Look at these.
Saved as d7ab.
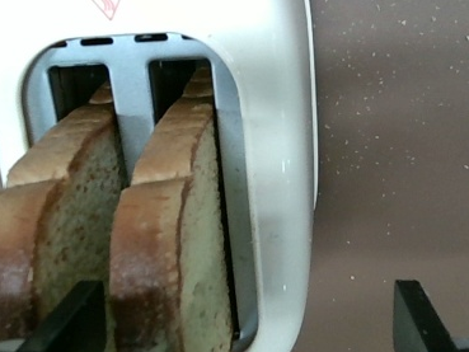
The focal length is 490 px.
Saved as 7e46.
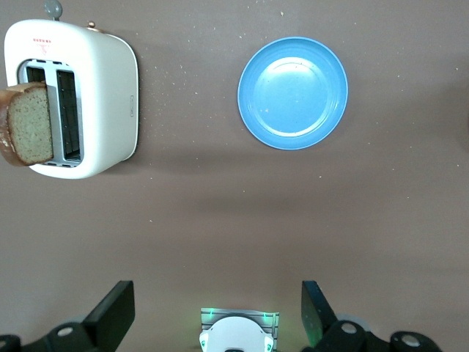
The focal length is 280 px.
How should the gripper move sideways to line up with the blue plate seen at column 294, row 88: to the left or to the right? right
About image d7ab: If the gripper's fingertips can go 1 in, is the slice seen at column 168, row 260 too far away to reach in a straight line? Yes.
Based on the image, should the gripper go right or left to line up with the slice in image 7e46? left
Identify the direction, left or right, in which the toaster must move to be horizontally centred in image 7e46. right
